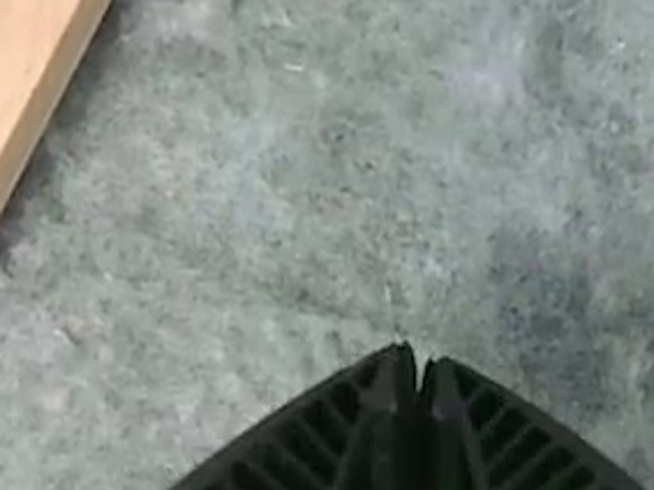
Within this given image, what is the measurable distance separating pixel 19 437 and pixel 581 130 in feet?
0.30

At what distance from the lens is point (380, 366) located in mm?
129

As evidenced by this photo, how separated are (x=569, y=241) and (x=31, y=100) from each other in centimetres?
7.6

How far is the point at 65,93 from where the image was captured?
0.16 m

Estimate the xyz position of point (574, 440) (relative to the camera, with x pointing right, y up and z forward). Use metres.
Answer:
(0.026, -0.021, 0.110)

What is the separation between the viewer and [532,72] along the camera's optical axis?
0.15 m

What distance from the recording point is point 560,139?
147 mm

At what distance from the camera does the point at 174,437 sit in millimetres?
154

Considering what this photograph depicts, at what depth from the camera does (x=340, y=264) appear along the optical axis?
5.94 inches

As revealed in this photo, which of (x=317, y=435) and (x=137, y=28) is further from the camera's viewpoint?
(x=137, y=28)

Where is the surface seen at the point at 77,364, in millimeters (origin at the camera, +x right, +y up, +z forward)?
(-35, -17, 155)

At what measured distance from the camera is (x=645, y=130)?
14.5 cm

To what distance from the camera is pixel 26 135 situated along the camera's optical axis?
0.493ft

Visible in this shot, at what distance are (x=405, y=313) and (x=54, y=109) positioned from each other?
5.8 cm

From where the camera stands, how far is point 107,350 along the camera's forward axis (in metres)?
0.15

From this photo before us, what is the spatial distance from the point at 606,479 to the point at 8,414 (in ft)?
0.30

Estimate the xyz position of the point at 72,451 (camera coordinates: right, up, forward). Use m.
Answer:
(-0.035, -0.029, 0.156)

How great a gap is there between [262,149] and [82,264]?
0.03 meters

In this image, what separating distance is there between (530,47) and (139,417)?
0.251 feet

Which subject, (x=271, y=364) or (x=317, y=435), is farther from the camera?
(x=271, y=364)
